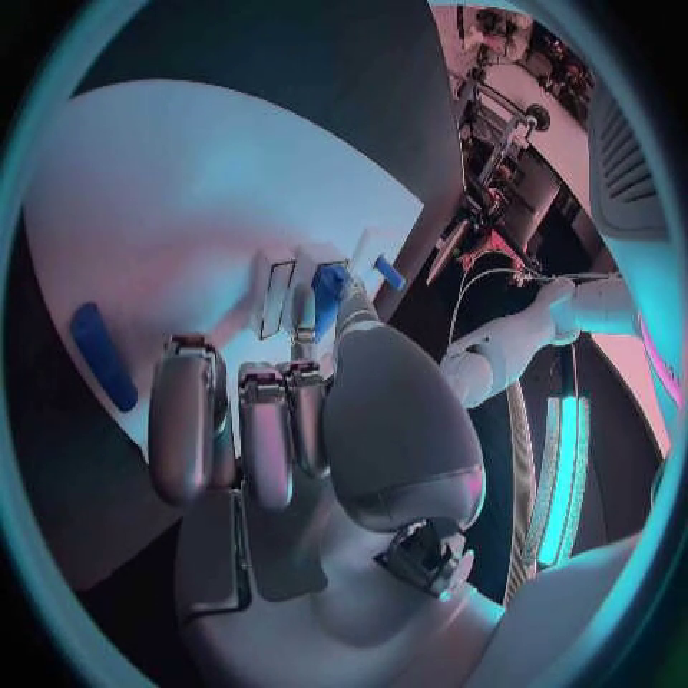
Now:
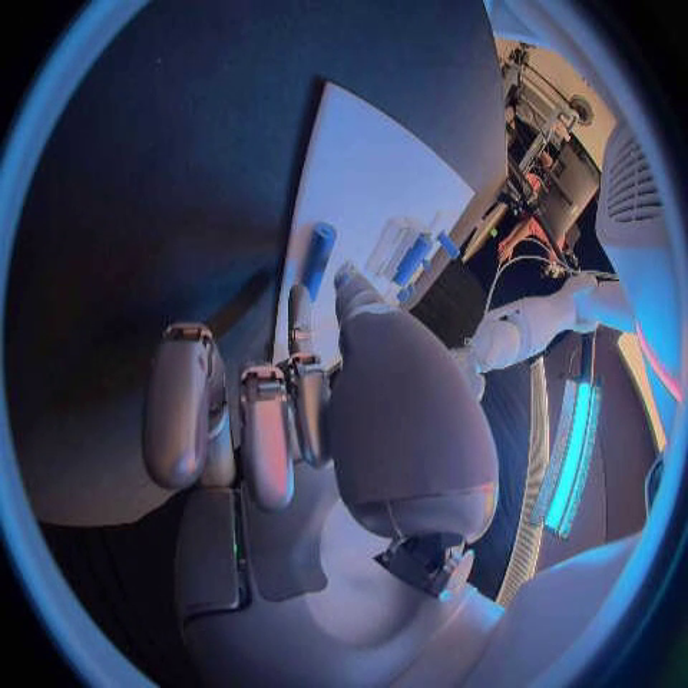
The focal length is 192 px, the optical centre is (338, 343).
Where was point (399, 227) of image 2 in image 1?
[271, 265]
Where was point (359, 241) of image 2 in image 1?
[201, 303]
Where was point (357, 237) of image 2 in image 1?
[192, 298]
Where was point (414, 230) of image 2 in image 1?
[307, 263]
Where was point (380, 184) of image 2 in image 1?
[194, 203]
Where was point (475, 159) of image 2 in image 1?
[415, 153]
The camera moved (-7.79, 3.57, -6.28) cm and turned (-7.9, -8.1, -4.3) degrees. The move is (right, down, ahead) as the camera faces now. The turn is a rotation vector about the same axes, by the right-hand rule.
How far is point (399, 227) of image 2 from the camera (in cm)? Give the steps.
Match in image 1: (271, 265)
Lens distortion: too large to triangulate
Depth by eye ≈ 16.4 cm
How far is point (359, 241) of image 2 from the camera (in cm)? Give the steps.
Match in image 1: (201, 303)
Lens distortion: too large to triangulate
Depth by eye ≈ 15.7 cm
